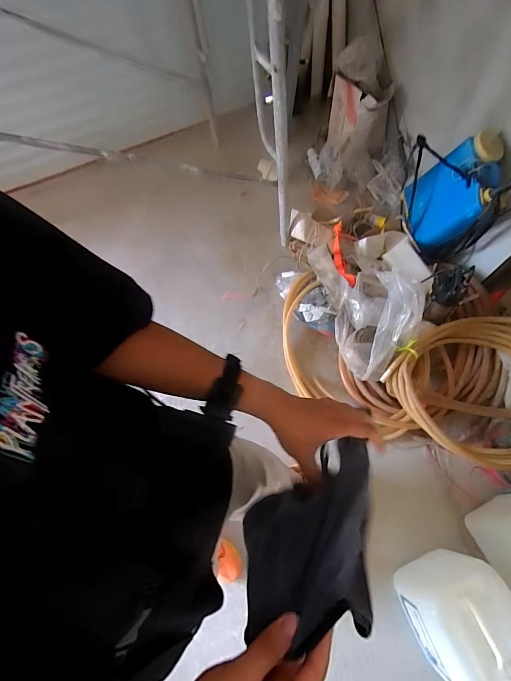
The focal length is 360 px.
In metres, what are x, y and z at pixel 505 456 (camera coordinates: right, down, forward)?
(0.921, 0.426, 1.251)

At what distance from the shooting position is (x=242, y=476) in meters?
0.648

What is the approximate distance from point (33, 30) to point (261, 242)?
4.270 ft

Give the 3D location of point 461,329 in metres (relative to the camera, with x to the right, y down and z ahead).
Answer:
(0.849, -0.045, 1.414)

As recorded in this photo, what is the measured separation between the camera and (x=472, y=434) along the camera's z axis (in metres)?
1.394

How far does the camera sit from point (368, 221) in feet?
6.114

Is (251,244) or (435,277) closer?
(435,277)

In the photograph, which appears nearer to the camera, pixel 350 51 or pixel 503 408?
pixel 503 408

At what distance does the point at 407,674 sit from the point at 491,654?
508mm

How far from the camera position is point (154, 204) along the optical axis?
198.8cm

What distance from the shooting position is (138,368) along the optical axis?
41.9cm

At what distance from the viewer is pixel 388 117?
188.9 cm

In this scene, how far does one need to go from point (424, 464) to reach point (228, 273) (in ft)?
4.177

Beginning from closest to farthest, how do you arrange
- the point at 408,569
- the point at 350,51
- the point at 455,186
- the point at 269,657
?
the point at 269,657, the point at 408,569, the point at 455,186, the point at 350,51

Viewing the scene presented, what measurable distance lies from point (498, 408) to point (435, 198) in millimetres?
955

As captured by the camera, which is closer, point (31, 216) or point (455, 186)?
point (31, 216)

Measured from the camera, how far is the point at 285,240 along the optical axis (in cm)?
179.9

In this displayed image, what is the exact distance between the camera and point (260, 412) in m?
0.461

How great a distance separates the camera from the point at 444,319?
1.490 m

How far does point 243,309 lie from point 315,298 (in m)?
0.394

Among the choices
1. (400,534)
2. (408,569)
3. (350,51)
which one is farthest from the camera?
(350,51)

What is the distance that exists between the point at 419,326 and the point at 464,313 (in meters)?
0.530

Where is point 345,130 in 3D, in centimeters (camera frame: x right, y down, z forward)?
(52.5, -121.2, 203.2)
